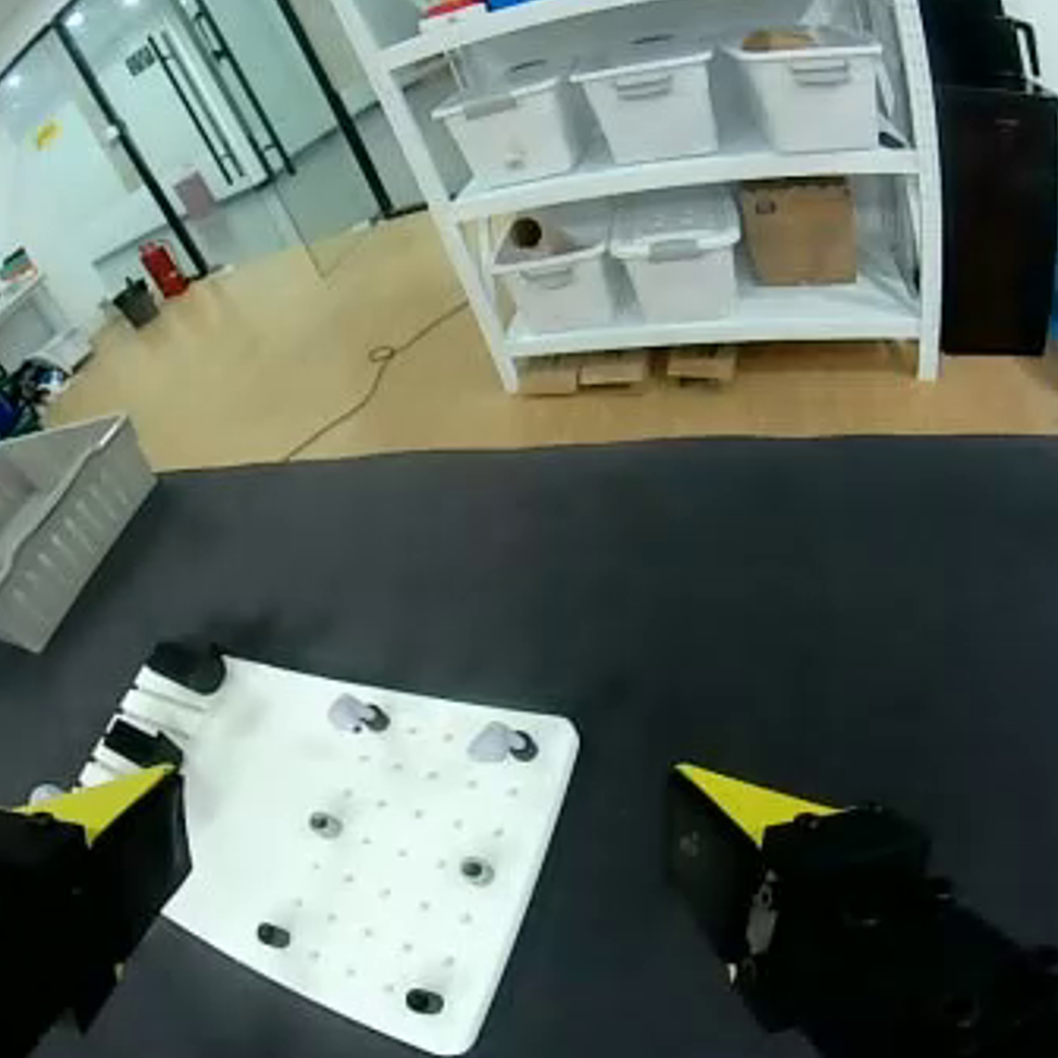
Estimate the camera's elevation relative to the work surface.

27.1 cm.

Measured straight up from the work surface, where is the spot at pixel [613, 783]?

0.0 cm.

